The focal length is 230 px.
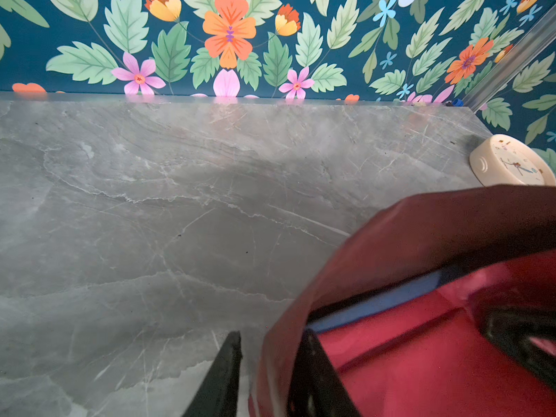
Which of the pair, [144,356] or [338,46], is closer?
[144,356]

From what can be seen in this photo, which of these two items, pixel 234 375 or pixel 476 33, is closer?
pixel 234 375

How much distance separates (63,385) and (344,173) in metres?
0.35

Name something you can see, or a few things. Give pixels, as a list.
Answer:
- box [385, 299]

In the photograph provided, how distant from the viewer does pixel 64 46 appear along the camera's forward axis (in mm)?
272

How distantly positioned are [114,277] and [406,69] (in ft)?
1.84

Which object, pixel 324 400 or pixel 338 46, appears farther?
pixel 338 46

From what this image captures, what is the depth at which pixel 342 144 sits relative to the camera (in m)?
0.38

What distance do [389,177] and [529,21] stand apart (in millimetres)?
434

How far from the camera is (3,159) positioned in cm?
22.8

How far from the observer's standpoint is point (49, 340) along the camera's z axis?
0.565ft

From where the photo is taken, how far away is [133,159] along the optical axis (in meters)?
0.27

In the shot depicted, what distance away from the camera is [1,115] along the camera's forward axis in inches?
9.87

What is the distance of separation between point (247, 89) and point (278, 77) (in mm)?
55

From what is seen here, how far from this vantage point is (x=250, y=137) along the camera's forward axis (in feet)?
1.08

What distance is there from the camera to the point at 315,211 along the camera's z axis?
0.974 ft

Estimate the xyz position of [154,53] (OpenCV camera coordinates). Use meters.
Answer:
(-0.165, -0.193, 0.307)

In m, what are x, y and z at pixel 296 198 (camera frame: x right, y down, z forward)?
(0.023, -0.012, 0.298)
